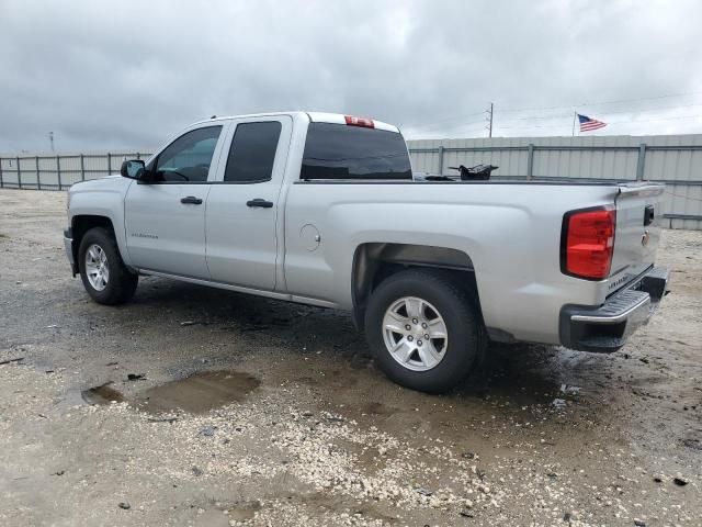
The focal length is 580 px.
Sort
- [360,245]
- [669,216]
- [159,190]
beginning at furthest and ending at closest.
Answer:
[669,216]
[159,190]
[360,245]

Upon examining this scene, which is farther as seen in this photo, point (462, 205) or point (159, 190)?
point (159, 190)

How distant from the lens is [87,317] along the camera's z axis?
19.5 feet

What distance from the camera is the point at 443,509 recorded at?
2721 millimetres

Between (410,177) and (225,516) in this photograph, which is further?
(410,177)

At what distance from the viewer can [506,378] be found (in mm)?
4430

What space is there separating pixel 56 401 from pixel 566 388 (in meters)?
3.58

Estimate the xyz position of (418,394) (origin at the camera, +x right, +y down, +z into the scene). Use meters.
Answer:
(0.47, 0.91, 4.03)

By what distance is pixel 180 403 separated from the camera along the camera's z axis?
3889 millimetres

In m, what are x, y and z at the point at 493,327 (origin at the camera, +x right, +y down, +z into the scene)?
(0.91, 0.41, 3.69)

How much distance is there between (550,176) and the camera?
1820cm

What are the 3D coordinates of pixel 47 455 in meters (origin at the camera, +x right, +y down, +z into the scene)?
(-1.65, 1.04, 3.15)

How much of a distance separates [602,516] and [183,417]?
2.44 metres

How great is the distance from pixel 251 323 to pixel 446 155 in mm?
15256

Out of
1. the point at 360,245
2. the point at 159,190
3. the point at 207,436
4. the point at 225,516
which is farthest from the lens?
the point at 159,190

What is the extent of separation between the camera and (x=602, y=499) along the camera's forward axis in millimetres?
2811

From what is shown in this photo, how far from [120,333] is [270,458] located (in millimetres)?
2890

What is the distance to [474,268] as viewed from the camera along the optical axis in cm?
366

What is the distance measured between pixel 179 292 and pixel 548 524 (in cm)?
551

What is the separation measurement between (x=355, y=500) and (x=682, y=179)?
16.8 metres

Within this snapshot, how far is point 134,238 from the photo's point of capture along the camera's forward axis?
229 inches

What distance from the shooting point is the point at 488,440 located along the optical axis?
341cm

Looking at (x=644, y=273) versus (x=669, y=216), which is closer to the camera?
(x=644, y=273)
